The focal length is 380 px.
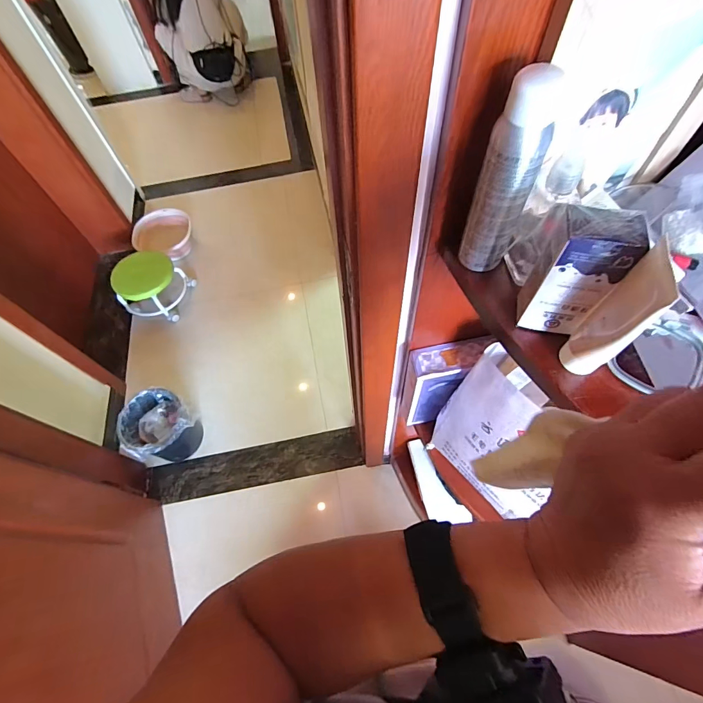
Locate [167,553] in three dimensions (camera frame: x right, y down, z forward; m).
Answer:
(-0.585, 0.640, 1.158)

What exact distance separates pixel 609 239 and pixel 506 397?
0.305m

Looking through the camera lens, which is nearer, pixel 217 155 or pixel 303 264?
pixel 303 264

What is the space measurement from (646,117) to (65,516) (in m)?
1.154

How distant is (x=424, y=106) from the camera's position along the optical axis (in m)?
0.300

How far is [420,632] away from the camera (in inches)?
7.64

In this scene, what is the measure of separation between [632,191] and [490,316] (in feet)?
0.630

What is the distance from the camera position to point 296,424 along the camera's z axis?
1.419 meters

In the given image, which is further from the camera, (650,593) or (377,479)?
(377,479)

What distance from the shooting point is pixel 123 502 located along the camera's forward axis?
1018mm

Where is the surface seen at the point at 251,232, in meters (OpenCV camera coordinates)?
(-0.518, -0.610, 1.942)

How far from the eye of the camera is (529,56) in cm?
28.1

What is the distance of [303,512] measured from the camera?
1297mm

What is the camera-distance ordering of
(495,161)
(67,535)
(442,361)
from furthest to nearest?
(67,535)
(442,361)
(495,161)

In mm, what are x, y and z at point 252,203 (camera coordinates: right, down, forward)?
(-500, -741, 1901)

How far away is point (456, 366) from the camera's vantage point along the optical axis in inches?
24.12

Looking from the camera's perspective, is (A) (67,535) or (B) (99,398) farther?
(B) (99,398)

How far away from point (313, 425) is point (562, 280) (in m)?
1.192

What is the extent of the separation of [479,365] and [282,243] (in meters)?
1.616

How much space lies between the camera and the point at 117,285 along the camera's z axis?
1.515m

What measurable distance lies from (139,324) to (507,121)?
1.698 metres

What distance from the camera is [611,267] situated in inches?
10.83

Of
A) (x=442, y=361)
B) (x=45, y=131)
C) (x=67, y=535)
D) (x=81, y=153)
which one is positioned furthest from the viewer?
(x=81, y=153)
